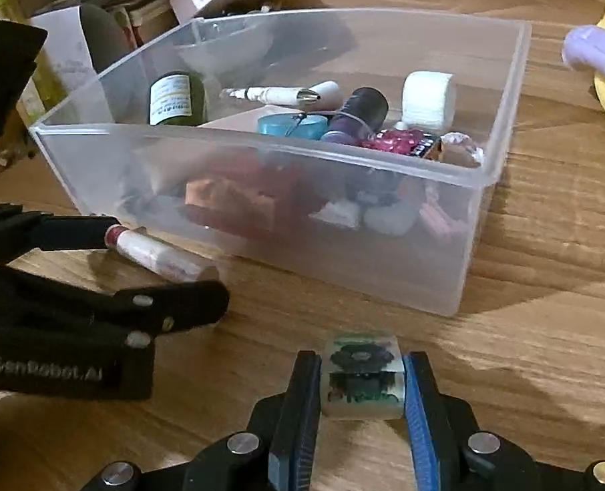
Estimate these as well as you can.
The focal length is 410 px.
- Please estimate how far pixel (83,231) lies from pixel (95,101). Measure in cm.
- 9.7 centimetres
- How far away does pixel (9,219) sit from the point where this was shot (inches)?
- 6.8 inches
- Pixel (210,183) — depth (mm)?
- 164 millimetres
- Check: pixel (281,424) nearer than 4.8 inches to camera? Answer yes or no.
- yes
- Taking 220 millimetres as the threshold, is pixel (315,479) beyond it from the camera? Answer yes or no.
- no
